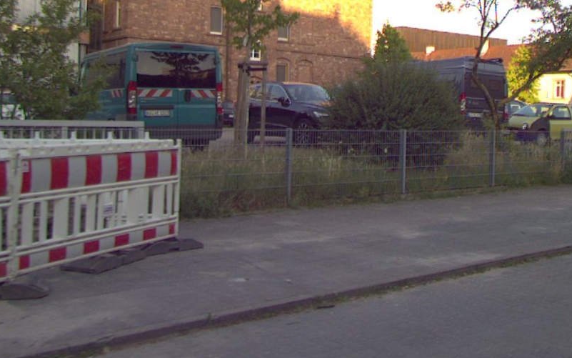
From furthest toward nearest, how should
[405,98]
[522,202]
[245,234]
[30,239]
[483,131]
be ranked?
[483,131] > [405,98] > [522,202] > [245,234] > [30,239]

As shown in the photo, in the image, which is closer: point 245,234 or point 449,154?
point 245,234

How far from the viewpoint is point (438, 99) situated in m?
13.9

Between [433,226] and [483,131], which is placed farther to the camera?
[483,131]

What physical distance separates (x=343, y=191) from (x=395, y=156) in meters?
3.01

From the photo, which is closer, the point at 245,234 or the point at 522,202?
the point at 245,234

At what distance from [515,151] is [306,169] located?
22.6 feet

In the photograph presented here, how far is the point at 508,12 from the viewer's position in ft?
51.9

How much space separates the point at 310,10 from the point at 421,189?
152ft

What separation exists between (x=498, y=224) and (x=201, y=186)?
4.02 metres

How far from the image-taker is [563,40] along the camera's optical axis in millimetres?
15798

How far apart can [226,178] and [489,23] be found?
9.26 m

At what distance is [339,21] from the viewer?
2302 inches

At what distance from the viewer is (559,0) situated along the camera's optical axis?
58.5 ft

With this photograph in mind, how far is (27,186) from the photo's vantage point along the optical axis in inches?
215

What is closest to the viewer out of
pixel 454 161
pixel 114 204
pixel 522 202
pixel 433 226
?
pixel 114 204

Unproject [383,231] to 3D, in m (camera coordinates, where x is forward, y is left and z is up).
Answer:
(8.51, -1.18, -0.60)

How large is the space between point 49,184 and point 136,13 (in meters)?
44.8

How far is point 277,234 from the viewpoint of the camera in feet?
27.2

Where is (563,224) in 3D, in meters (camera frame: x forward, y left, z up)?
(9.52, -3.73, -0.58)

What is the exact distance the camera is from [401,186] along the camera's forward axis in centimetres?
1214

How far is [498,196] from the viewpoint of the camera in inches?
492

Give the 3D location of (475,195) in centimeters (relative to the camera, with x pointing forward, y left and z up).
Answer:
(1251, -336, -27)
